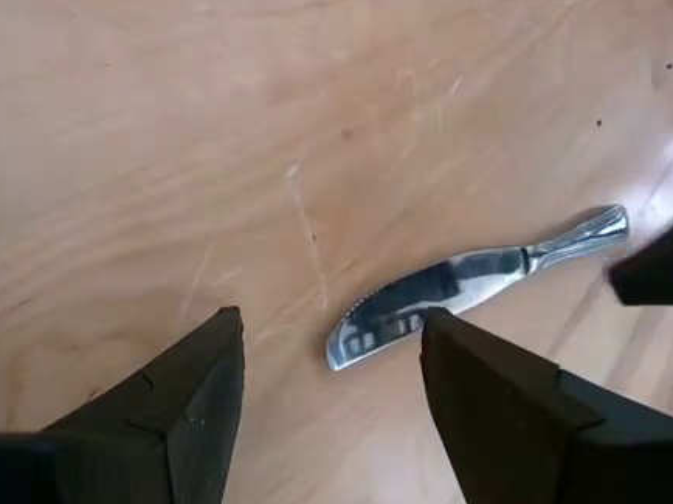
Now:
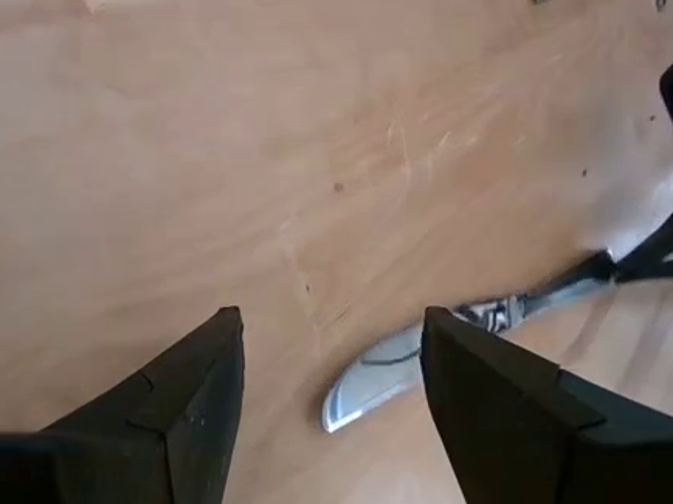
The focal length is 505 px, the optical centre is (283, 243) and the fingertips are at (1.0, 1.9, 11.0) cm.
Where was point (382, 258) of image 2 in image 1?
[390, 207]
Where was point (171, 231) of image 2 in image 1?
[172, 177]
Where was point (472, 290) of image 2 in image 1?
[479, 241]
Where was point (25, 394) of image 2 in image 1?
[25, 343]
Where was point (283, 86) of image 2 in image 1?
[286, 23]
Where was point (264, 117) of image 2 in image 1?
[267, 56]
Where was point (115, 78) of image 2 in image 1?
[107, 9]
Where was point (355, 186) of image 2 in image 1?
[364, 133]
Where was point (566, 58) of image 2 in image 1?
[584, 0]
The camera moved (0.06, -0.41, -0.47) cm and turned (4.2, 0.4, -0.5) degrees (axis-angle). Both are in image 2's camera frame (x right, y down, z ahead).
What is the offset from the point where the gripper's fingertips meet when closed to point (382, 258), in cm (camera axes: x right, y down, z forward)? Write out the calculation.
In image 1: (390, 207)
Lens distortion: small
Without the rotation = (390, 207) rotated by (-4.2, -0.4, 0.5) degrees = (386, 245)
Shift in y = 245 - 258 = -13 px
Pixels from centre = 245 - 243 = 2 px
Depth = (focal length * move down - pixels from centre * move ahead) / shift = (505 * (-0.41) - 2 * (-0.47)) / (-13) = (-207.05 - (-0.94)) / (-13) = -206.11 / (-13) = 15.9 cm
Right of the camera = (x - centre x) * depth / focal length = (382 - 283) * 15.9 / 505 = 3.1 cm
Down from the camera = (y - centre y) * depth / focal length = (258 - 243) * 15.9 / 505 = 0.5 cm
From the fingertips = (right, down, depth) - fingertips = (3.1, 0.5, 15.9) - (1.0, 1.9, 11.0) = (2.1, -1.4, 4.9) cm
Between the fingers? no
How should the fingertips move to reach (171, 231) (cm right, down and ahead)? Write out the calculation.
In image 1: (172, 177)
Lens distortion: small
Without the rotation = (172, 177) rotated by (-4.2, -0.4, 0.5) degrees = (169, 213)
Shift in y = 213 - 231 = -18 px
Pixels from centre = 213 - 243 = -30 px
Depth = (focal length * move down - pixels from centre * move ahead) / shift = (505 * (-0.41) - (-30) * (-0.47)) / (-18) = (-207.05 - 14.1) / (-18) = -221.15 / (-18) = 12.3 cm
Right of the camera = (x - centre x) * depth / focal length = (171 - 283) * 12.3 / 505 = -2.7 cm
Down from the camera = (y - centre y) * depth / focal length = (231 - 243) * 12.3 / 505 = -0.3 cm
From the fingertips = (right, down, depth) - fingertips = (-2.7, -0.3, 12.3) - (1.0, 1.9, 11.0) = (-3.7, -2.2, 1.3) cm
Between the fingers? no
